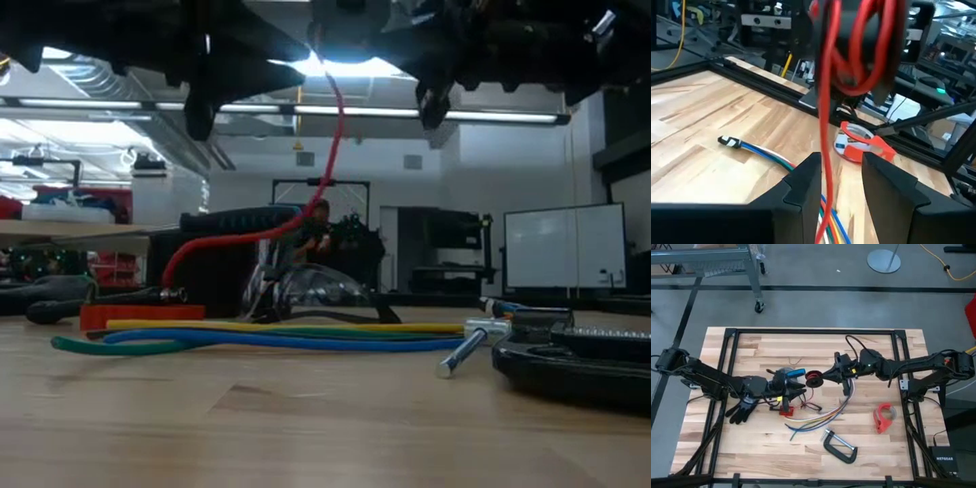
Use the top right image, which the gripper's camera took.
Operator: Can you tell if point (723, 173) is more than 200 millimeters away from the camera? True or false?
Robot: True.
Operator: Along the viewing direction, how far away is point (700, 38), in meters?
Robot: About 3.25 meters from the camera.
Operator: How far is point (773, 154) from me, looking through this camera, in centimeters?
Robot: Around 40 centimeters.
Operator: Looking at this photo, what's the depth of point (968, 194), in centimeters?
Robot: The camera is 60 centimeters from point (968, 194).
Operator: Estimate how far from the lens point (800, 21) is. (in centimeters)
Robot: Depth: 20 centimeters.
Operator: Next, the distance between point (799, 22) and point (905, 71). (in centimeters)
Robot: Close to 87 centimeters.
